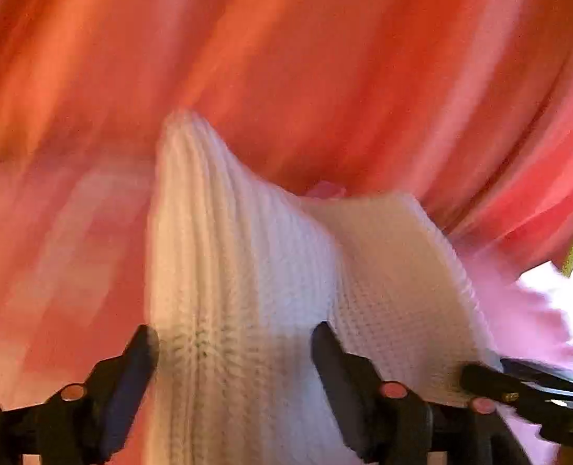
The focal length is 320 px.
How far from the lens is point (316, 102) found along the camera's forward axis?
36.1cm

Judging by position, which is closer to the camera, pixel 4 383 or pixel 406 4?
pixel 4 383

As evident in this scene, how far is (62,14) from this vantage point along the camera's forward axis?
182 mm

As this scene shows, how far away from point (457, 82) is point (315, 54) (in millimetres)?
176

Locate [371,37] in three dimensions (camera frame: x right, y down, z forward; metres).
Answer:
(0.100, -0.211, 0.301)

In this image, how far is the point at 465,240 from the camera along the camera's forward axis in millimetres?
647

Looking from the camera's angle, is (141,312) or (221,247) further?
(141,312)

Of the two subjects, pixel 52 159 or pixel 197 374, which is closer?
pixel 197 374

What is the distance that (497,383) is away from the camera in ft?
0.49

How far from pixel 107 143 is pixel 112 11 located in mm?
172

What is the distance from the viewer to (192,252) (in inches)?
4.81

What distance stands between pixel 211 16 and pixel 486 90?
0.36 meters

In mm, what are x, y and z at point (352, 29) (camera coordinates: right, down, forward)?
(78, -213, 290)

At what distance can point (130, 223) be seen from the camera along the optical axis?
314mm

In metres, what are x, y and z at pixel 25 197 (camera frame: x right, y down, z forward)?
(-0.286, -0.043, 0.274)

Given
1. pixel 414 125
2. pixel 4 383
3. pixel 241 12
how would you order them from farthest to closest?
pixel 414 125
pixel 241 12
pixel 4 383

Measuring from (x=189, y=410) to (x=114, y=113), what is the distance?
13.00 inches

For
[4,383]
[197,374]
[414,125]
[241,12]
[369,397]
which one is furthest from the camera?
[414,125]

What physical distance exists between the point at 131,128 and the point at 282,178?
0.672ft

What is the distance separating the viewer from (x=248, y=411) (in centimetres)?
9.8

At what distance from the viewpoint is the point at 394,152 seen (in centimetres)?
37.9

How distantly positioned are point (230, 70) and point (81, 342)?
30.0 centimetres

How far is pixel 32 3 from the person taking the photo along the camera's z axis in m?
0.16
